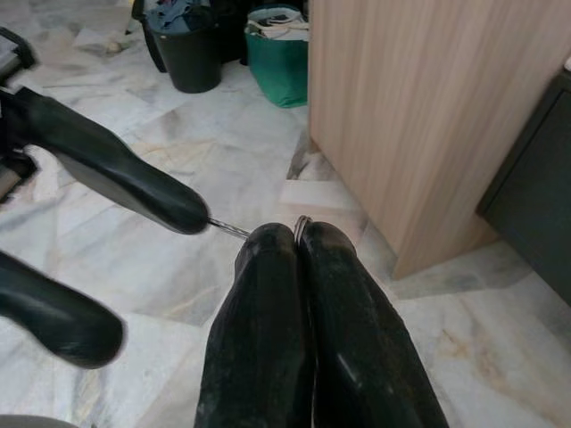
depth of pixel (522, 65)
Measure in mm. About 526 mm.
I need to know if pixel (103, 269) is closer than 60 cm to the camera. No.
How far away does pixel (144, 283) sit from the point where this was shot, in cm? About 95.2 cm.
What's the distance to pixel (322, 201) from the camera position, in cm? About 109.8 cm.
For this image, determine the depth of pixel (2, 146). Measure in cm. About 14.5 cm.
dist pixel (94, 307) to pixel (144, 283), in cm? About 89.9 cm.
